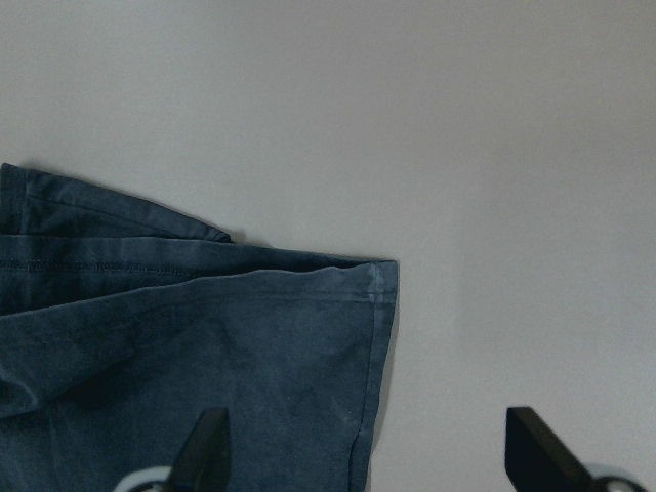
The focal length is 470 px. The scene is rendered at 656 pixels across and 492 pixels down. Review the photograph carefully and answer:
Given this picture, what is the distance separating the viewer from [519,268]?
0.257m

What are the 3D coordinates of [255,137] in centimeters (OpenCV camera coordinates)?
(-4.5, -6.5, 29.0)

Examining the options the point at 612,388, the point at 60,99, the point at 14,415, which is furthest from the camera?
the point at 60,99

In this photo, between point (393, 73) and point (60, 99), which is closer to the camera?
point (393, 73)

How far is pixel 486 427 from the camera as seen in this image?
0.246 metres

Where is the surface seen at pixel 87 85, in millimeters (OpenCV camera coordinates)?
(-162, -107, 318)

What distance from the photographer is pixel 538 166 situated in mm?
263

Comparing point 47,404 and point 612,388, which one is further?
point 47,404

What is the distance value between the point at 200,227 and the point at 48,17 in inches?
7.69

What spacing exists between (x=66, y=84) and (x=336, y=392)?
27.0 cm

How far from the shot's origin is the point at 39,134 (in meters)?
0.315

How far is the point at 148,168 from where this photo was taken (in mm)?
298

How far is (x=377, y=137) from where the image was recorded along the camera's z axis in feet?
0.913

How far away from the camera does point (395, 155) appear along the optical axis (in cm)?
27.5

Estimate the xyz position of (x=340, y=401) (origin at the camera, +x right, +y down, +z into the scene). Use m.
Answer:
(0.006, 0.087, 0.262)

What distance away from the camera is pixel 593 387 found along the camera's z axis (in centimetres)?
24.3

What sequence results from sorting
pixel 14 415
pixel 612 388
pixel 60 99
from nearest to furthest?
1. pixel 612 388
2. pixel 14 415
3. pixel 60 99

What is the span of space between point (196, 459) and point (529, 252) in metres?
0.209

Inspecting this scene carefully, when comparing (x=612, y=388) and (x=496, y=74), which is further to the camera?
(x=496, y=74)

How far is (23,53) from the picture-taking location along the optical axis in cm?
32.9

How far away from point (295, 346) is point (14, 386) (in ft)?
0.520

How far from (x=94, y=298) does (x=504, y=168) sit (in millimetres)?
241

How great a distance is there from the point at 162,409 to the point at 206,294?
0.072m
